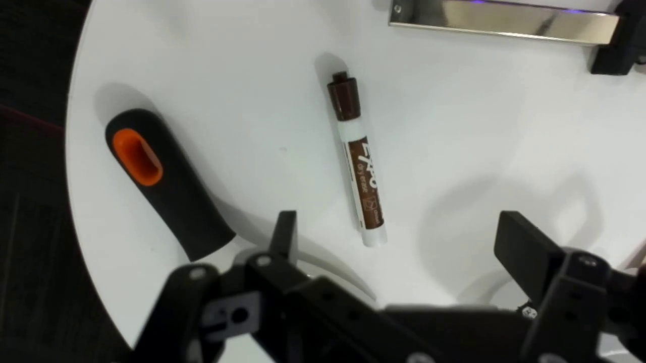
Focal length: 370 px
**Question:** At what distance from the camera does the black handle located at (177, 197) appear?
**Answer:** roughly 234 millimetres

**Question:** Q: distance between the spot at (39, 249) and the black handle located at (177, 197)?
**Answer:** roughly 1241 millimetres

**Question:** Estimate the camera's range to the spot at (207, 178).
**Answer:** roughly 259 millimetres

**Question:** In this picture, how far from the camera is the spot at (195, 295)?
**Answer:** roughly 98 millimetres

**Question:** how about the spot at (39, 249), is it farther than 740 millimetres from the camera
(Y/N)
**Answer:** Y

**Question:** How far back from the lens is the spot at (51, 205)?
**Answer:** roughly 1106 millimetres

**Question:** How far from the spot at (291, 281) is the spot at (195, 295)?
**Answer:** roughly 26 millimetres

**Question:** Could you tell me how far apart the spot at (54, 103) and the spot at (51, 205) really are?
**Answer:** roughly 321 millimetres

